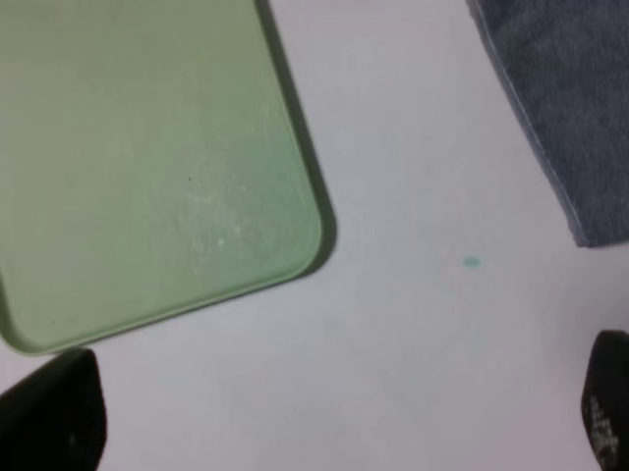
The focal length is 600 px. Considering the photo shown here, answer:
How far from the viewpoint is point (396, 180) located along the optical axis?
0.384 meters

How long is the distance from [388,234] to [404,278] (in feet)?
0.099

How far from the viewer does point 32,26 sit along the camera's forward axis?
45.6 cm

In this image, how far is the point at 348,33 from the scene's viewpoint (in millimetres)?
392

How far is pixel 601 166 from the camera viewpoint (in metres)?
0.348

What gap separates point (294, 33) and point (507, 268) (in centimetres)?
20.6

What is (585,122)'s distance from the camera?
350mm

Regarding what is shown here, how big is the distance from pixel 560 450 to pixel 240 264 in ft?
0.757

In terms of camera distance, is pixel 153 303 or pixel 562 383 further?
pixel 153 303

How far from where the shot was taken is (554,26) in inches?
13.86

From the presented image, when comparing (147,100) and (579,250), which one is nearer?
(579,250)

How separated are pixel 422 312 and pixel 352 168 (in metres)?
0.103

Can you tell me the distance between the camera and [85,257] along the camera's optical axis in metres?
0.445

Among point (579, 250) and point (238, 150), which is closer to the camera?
point (579, 250)

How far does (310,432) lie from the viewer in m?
0.400

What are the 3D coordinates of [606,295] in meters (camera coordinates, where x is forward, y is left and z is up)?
(0.351, -0.170, -0.037)

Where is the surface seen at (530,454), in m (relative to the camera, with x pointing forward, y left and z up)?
(0.363, -0.130, -0.134)

